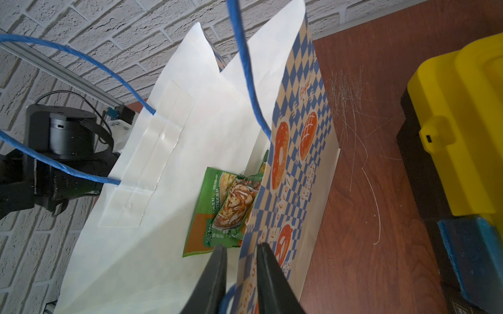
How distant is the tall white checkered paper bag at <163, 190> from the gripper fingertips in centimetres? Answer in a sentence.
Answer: Distance from the claw tips to the tall white checkered paper bag at <163, 190> is estimated at 16.0 centimeters.
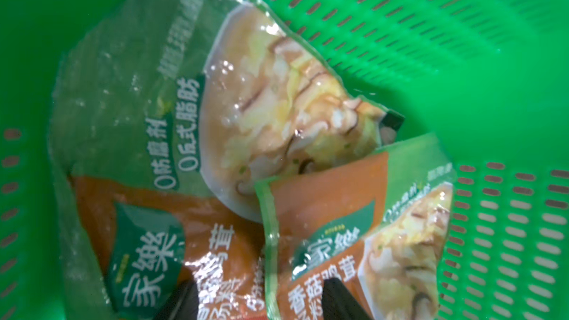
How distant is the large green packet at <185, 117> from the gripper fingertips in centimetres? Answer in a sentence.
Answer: Distance from the claw tips to the large green packet at <185, 117> is estimated at 6.8 centimeters.
